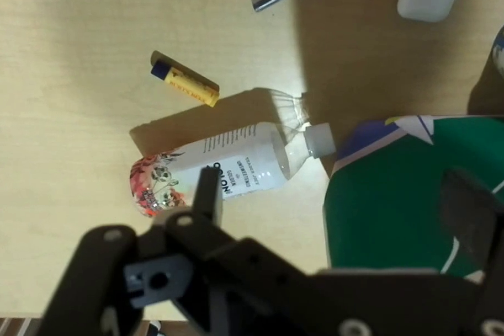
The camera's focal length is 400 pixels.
gripper opening for the cap located at x=317, y=133	1 in
